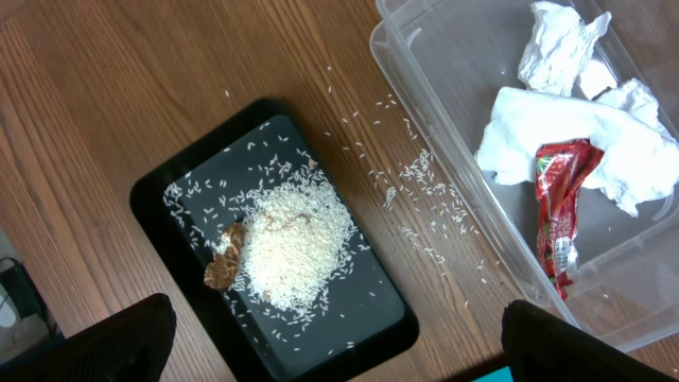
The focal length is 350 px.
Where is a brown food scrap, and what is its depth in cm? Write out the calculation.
Location: (223, 268)
Edges: (213, 288), (241, 224)
Size in pixels = sqrt((241 - 213)**2 + (288 - 224)**2) = 70 px
Actual size ~ 7.0 cm
Distance from the camera = focal length * actual size / size in pixels = 350 * 7.0 / 70 = 35.0 cm
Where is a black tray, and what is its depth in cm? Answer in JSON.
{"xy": [368, 318], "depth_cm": 36.0}
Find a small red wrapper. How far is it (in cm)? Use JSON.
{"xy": [567, 160], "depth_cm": 29.5}
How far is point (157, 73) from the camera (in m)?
0.36
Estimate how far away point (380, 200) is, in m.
0.35
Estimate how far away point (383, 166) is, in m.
0.35
